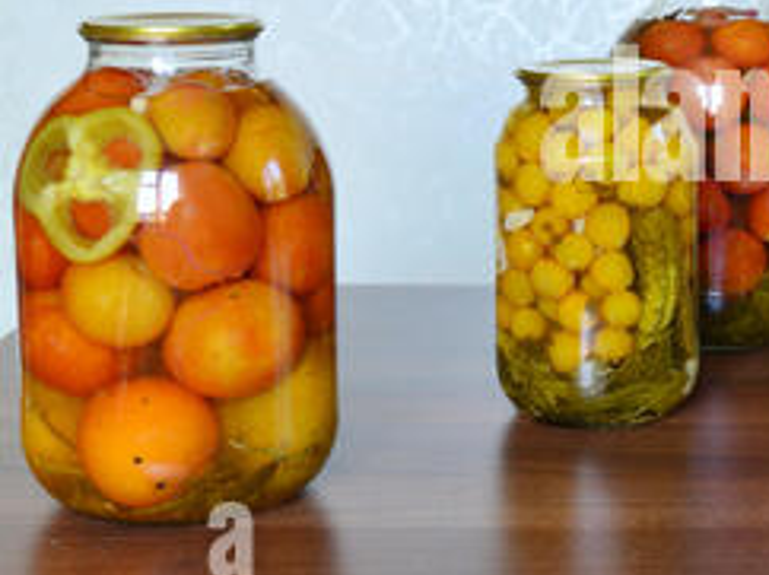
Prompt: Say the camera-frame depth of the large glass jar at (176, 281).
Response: roughly 132.4 cm

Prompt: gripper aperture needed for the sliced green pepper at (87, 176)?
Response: roughly 5.8 cm

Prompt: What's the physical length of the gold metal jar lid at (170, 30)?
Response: roughly 8.7 cm

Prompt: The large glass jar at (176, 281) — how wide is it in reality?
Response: roughly 14.7 cm

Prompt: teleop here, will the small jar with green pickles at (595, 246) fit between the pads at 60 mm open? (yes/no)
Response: no

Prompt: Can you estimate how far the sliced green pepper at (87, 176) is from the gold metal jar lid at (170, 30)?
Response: roughly 8.0 cm

